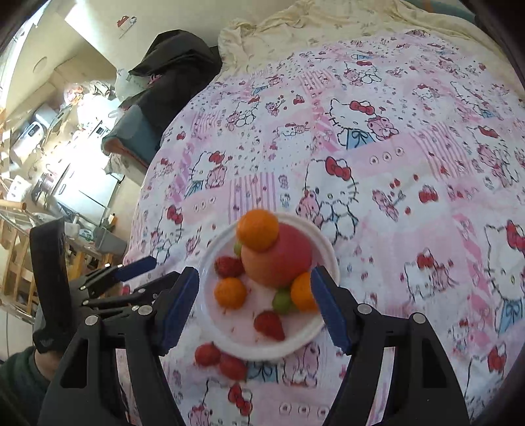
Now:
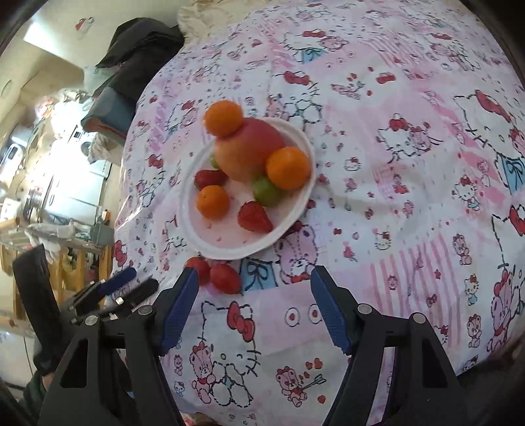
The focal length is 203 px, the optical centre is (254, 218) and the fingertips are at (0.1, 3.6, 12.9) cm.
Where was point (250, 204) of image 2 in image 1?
[267, 314]
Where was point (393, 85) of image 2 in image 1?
[433, 207]
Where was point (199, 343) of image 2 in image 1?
[199, 405]
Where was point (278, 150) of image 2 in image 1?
[304, 274]
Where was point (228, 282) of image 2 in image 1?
[235, 369]
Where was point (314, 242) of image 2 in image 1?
[317, 358]
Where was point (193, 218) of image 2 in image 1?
[208, 301]
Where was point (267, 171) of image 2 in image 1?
[290, 292]
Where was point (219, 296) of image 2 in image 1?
[224, 377]
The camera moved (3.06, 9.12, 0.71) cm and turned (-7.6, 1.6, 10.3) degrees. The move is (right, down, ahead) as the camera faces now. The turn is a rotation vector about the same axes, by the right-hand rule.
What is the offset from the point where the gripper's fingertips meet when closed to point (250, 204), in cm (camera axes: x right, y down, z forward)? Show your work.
In image 1: (267, 314)
Lens distortion: too large to triangulate
Depth ≈ 21.5 cm
Right of the camera = (x - centre x) * depth / focal length = (250 - 254) * 21.5 / 203 = -0.4 cm
Down from the camera = (y - centre y) * depth / focal length = (204 - 218) * 21.5 / 203 = -1.5 cm
Offset = (right, down, depth) - fingertips = (-0.4, -1.5, 21.5) - (0.1, 3.6, 12.9) = (-0.5, -5.1, 8.6) cm
Would the fingertips close on that exact spot? no
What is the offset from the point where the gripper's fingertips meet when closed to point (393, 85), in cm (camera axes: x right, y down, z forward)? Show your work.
In image 1: (433, 207)
Lens distortion: too large to triangulate
Depth ≈ 16.6 cm
Right of the camera ≈ 17.3 cm
Down from the camera ≈ -16.5 cm
Offset = (right, down, depth) - fingertips = (17.3, -16.5, 16.6) - (0.1, 3.6, 12.9) = (17.2, -20.1, 3.7) cm
Would the fingertips close on that exact spot? no
